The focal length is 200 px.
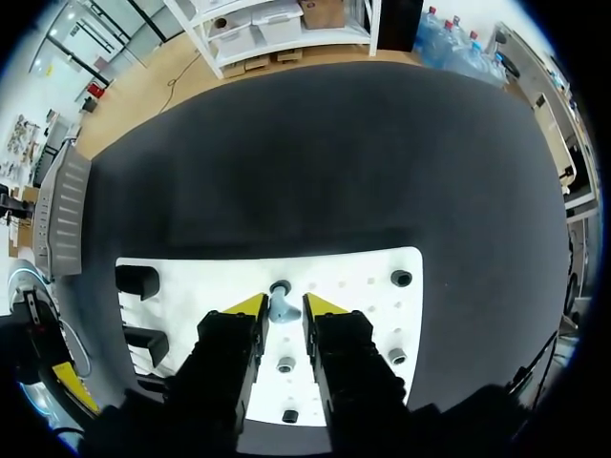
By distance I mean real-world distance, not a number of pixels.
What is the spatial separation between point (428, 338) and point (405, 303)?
0.045 meters

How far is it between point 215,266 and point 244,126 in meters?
0.124

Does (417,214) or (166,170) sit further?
(166,170)

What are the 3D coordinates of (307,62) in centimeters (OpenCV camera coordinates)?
(10.2, -111.2, 107.4)

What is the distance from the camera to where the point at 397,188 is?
0.135 m

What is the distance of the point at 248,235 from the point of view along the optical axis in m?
0.149

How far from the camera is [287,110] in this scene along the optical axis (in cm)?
16.0

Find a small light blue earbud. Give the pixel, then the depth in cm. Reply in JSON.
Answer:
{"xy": [280, 307], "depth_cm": 9.4}

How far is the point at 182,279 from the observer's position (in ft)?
0.478

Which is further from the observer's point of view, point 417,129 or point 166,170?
point 166,170

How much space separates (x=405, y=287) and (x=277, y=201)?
4.37 inches

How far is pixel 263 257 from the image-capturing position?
144mm

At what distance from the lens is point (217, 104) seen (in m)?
0.178

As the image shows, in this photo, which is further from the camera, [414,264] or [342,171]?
[342,171]

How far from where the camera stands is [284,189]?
0.149m

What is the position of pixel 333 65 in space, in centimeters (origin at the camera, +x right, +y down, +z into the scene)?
(4.3, -16.7, 16.4)

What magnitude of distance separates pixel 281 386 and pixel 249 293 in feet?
0.271

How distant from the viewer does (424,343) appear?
0.112m

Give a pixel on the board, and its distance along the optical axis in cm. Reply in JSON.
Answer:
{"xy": [362, 278], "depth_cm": 12.4}
